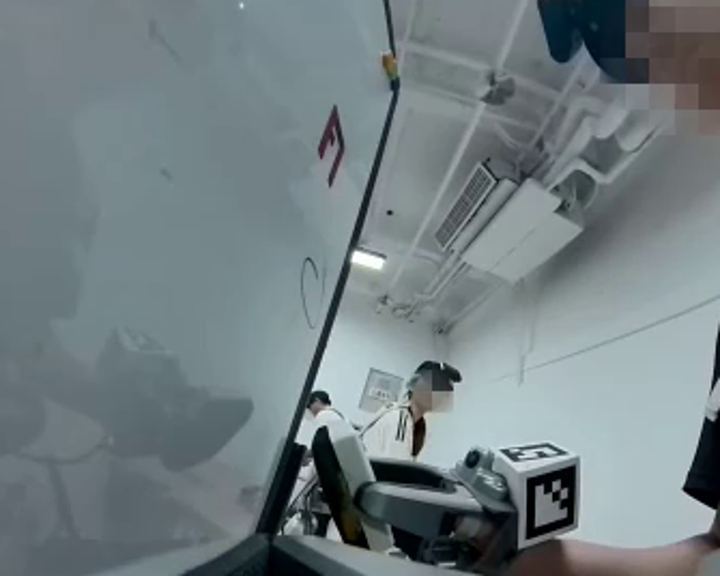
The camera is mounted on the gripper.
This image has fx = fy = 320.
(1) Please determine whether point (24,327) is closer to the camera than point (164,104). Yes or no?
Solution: yes
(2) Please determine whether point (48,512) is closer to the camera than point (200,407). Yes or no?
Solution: yes
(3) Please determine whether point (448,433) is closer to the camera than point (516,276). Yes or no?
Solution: no
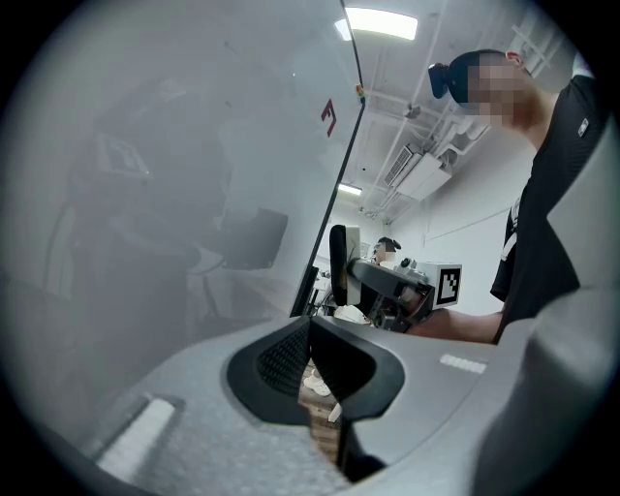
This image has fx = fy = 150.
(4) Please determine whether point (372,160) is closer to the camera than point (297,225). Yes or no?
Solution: no
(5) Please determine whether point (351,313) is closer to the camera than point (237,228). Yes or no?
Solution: no
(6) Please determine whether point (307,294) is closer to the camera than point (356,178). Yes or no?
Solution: yes
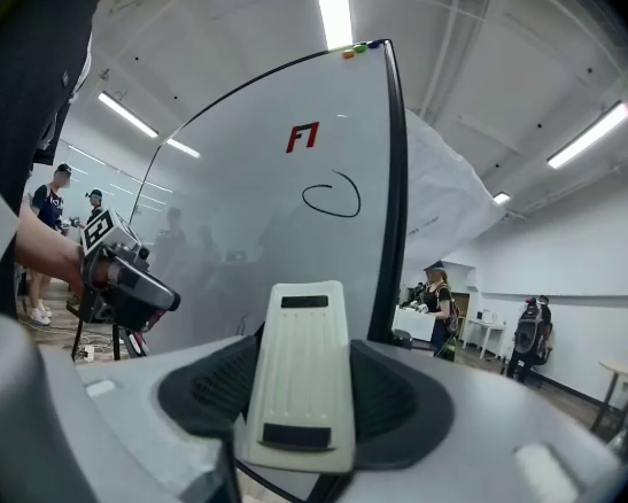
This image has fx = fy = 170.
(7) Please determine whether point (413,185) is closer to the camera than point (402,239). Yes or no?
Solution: no
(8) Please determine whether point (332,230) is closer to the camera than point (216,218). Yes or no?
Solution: yes
